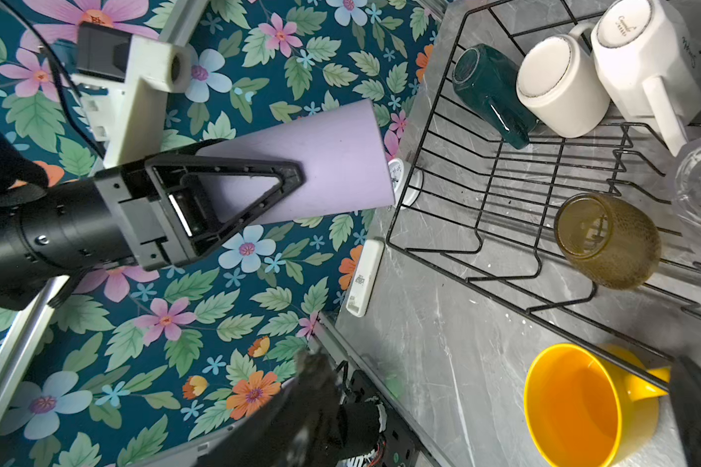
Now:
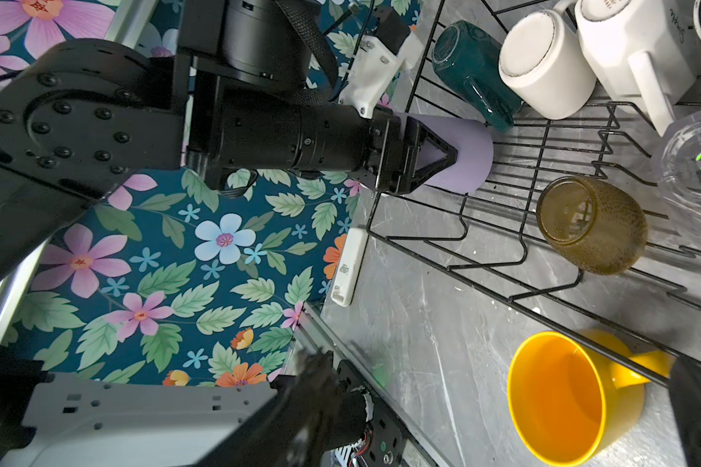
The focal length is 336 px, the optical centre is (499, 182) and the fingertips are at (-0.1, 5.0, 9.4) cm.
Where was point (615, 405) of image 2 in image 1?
[631, 418]
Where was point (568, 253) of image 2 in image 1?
[585, 267]
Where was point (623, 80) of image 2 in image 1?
[636, 102]
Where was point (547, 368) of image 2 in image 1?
[562, 381]
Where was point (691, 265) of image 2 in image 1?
out of view
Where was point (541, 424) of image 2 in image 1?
[556, 436]
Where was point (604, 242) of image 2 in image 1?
[619, 257]
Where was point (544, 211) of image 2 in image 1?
[561, 226]
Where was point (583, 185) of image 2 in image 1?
[599, 202]
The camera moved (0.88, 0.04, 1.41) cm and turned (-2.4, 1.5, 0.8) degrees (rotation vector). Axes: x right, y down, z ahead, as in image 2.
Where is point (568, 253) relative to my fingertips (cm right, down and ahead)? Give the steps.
Same point in image 1: (585, 267)
Lens distortion: small
Without the rotation = (585, 267) rotated by (2.4, -1.5, -0.8) degrees = (576, 251)
Parallax in x = 576 − 568 = 8 px, too small to triangulate
Depth ≈ 24.6 cm
Right of the camera ≈ 5.1 cm
Down from the camera ≈ 4.9 cm
From the fingertips = (right, down, depth) − fingertips = (5.1, 4.9, 24.6) − (-0.1, 5.0, 9.4) = (5.2, -0.1, 15.2) cm
Would closing now pinch that exact spot? no
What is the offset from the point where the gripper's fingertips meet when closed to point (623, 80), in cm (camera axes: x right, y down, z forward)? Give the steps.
Same point in image 1: (636, 102)
Lens distortion: small
Without the rotation = (636, 102) rotated by (2.4, -1.5, -0.8) degrees = (626, 86)
Parallax in y = 86 − 80 = 6 px, too small to triangulate
Depth ≈ 28.4 cm
Right of the camera ≈ 10.4 cm
Down from the camera ≈ -8.1 cm
From the fingertips = (right, down, depth) − fingertips = (10.4, -8.1, 28.4) − (-0.1, 5.0, 9.4) = (10.5, -13.1, 19.0) cm
Would closing now pinch that exact spot? no
